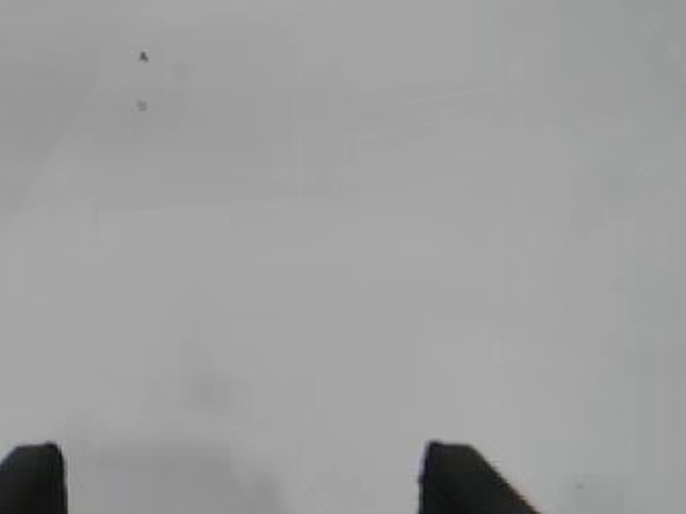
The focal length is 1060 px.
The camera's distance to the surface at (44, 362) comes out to 0.353 metres.
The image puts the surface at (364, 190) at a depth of 0.369 metres.
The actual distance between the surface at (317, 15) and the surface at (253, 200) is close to 0.072 metres.
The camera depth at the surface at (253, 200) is 0.368 metres.
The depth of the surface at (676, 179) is 0.371 metres.
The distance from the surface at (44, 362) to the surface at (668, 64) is 0.237 metres.
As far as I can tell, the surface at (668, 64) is 0.380 metres from the camera.
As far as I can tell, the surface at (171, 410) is 0.350 metres from the camera.
